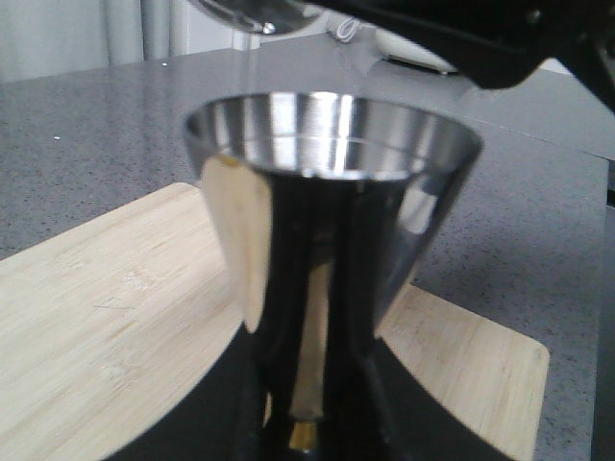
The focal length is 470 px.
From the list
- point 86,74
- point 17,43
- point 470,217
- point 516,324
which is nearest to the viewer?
point 516,324

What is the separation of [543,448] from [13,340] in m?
0.255

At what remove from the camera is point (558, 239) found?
416 millimetres

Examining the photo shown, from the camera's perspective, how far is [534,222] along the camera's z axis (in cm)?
43.8

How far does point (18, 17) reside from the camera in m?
0.545

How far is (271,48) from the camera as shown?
2.944 ft

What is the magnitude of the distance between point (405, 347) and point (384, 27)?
190 millimetres

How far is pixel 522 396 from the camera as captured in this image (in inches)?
9.24

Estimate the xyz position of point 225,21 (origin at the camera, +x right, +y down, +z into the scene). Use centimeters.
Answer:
(-1.9, -4.4, 11.2)

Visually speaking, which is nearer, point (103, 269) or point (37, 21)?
point (103, 269)

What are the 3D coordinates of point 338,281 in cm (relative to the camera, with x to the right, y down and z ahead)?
(0.4, 1.0, 6.6)

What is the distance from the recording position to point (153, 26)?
70.8 cm

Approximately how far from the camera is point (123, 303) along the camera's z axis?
0.249 meters

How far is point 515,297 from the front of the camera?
0.334 metres

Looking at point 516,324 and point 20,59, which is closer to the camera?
point 516,324

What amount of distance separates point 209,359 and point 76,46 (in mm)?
533

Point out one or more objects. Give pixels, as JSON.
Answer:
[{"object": "clear glass beaker", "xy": [255, 12]}]

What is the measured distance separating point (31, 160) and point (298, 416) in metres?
0.400
